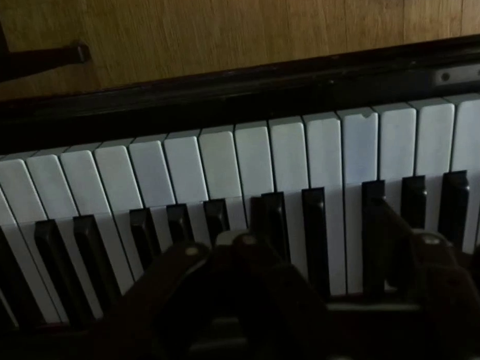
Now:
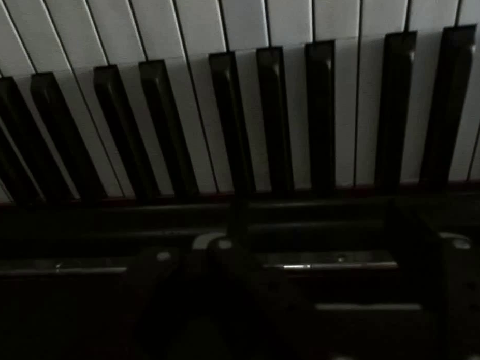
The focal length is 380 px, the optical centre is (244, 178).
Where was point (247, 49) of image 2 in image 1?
[161, 205]
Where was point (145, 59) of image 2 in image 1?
[78, 214]
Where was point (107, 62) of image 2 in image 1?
[47, 217]
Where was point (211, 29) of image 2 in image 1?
[130, 193]
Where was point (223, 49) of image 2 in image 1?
[140, 207]
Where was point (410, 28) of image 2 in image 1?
[277, 191]
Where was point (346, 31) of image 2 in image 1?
[231, 194]
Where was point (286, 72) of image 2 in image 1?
[191, 221]
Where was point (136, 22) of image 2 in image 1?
[71, 189]
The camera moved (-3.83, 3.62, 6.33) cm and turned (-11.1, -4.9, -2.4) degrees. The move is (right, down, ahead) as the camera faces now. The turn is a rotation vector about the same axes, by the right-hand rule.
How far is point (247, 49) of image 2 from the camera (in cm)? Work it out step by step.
Same point in image 1: (161, 205)
Lens distortion: small
Without the rotation = (161, 205) rotated by (11.1, 4.9, 2.4) degrees = (195, 128)
Parallax in y = 128 - 49 = 79 px
Pixels from centre = 128 - 178 = -50 px
Depth = (focal length * move down - pixels from centre * move ahead) / parallax = (380 * 3.62 - (-50) * 6.33) / 79 = (1375.6 - (-316.5)) / 79 = 1692.1 / 79 = 21.4 cm
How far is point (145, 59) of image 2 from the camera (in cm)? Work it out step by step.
Same point in image 1: (78, 214)
Lens distortion: small
Without the rotation = (78, 214) rotated by (11.1, 4.9, 2.4) degrees = (115, 134)
Parallax in y = 134 - 59 = 75 px
Pixels from centre = 134 - 178 = -44 px
Depth = (focal length * move down - pixels from centre * move ahead) / parallax = (380 * 3.62 - (-44) * 6.33) / 75 = (1375.6 - (-278.52)) / 75 = 1654.12 / 75 = 22.1 cm
